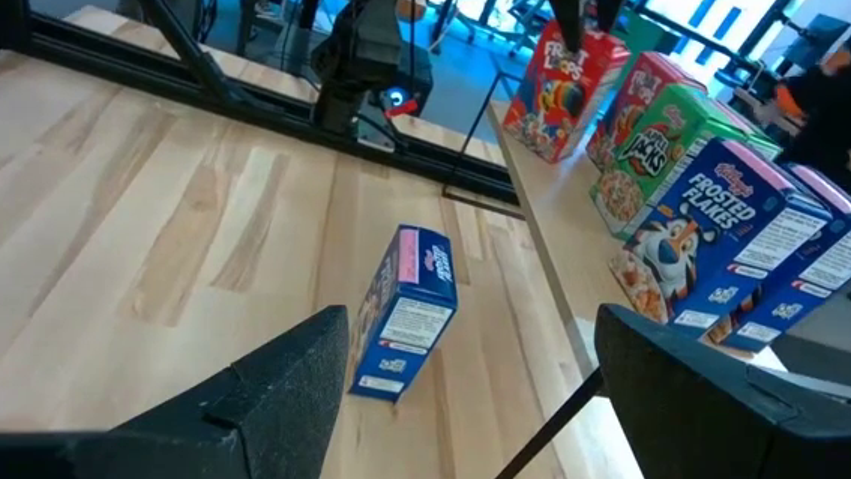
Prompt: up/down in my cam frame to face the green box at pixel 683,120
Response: up

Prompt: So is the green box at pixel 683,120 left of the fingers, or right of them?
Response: right

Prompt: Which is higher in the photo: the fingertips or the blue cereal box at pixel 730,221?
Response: the blue cereal box at pixel 730,221

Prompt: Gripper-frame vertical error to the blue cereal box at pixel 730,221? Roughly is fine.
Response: down by 34mm

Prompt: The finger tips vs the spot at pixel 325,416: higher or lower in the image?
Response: higher

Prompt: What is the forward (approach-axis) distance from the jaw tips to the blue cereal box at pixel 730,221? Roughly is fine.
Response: about 186mm

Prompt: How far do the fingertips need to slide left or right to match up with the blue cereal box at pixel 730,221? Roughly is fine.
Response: right by 168mm

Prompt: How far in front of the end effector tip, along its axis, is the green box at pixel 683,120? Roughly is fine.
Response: about 298mm

